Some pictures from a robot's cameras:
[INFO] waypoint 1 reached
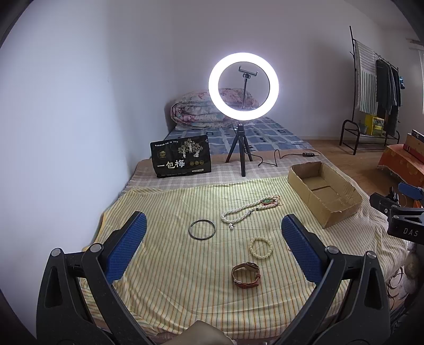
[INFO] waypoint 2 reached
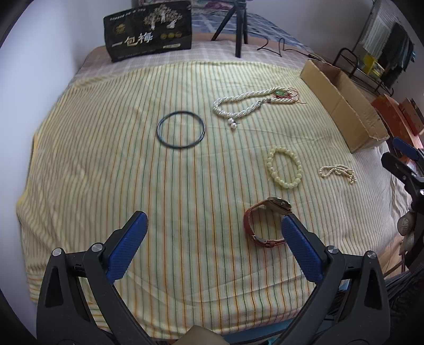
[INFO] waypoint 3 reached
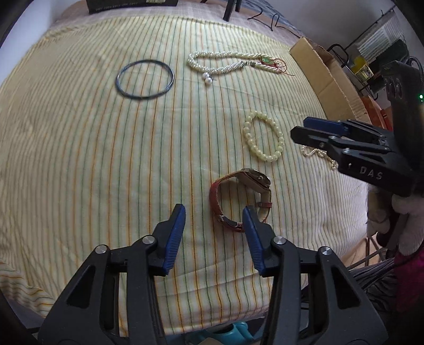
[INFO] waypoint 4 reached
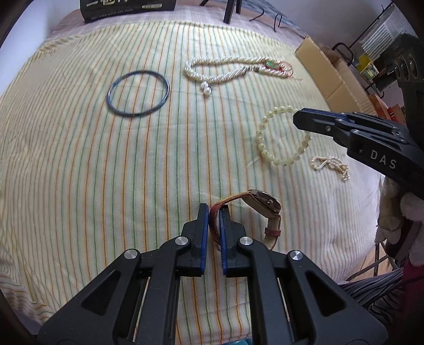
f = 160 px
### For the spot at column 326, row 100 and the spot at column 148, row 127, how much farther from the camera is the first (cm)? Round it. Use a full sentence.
The front-to-back separation from the spot at column 148, row 127 back to the spot at column 326, row 100 is 10 centimetres.

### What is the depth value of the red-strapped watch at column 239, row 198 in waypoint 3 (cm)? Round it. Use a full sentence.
The z-distance from the camera to the red-strapped watch at column 239, row 198 in waypoint 3 is 16 centimetres.

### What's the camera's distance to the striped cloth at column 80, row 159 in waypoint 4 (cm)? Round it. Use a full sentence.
The depth of the striped cloth at column 80, row 159 in waypoint 4 is 11 centimetres.

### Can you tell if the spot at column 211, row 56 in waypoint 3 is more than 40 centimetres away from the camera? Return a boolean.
false

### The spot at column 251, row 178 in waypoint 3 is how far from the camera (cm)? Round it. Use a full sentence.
The camera is separated from the spot at column 251, row 178 in waypoint 3 by 15 centimetres.

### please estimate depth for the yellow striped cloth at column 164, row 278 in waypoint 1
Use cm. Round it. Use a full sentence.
From where the picture was taken, the yellow striped cloth at column 164, row 278 in waypoint 1 is about 28 centimetres away.

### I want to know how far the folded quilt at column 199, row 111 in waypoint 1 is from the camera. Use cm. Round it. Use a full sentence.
Along the camera's viewing axis, the folded quilt at column 199, row 111 in waypoint 1 is 130 centimetres out.

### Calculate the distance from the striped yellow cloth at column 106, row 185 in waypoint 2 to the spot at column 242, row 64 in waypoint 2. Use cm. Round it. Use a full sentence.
A string stretched from the striped yellow cloth at column 106, row 185 in waypoint 2 to the spot at column 242, row 64 in waypoint 2 would measure 38 centimetres.

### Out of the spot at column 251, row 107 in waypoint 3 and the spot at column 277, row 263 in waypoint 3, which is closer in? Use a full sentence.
Between the spot at column 277, row 263 in waypoint 3 and the spot at column 251, row 107 in waypoint 3, the nearer to the camera turns out to be the spot at column 277, row 263 in waypoint 3.

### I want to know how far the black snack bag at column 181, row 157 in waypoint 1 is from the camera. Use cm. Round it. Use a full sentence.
The black snack bag at column 181, row 157 in waypoint 1 sits 65 centimetres from the camera.

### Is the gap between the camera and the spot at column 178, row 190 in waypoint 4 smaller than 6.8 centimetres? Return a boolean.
false

